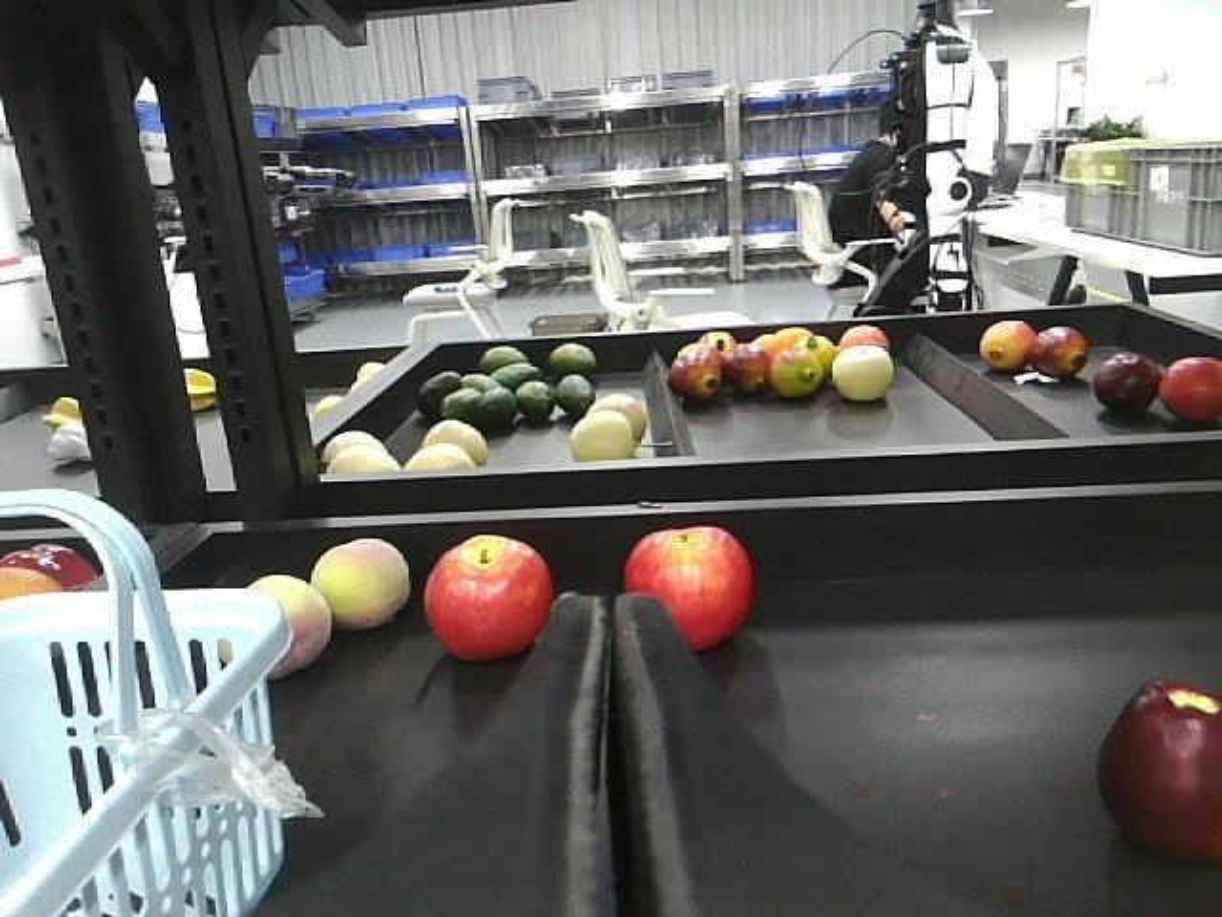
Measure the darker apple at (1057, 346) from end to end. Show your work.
Actual size ≈ 7.1 cm
Opposite edges: (1057, 327), (1057, 377)
Size in pixels = 377 − 327 = 50 px
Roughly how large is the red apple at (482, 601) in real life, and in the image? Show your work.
Actual size ≈ 9.5 cm
Opposite edges: (433, 626), (547, 569)
Size in pixels = √((547 − 433)² + (626 − 569)²) = 127 px
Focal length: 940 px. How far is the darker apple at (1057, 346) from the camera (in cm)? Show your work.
Depth = focal length × actual size / size in pixels = 940 × 7.1 / 50 = 133.5 cm
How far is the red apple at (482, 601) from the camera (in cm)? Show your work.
Depth = focal length × actual size / size in pixels = 940 × 9.5 / 127 = 70.3 cm
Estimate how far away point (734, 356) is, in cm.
141.5
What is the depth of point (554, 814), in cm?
7.0
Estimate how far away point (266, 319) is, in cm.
86.0
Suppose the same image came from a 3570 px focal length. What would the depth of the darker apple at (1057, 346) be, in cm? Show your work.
Depth = focal length × actual size / size in pixels = 3570 × 7.1 / 50 = 506.9 cm
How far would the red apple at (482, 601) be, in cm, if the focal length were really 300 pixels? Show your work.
Depth = focal length × actual size / size in pixels = 300 × 9.5 / 127 = 22.4 cm
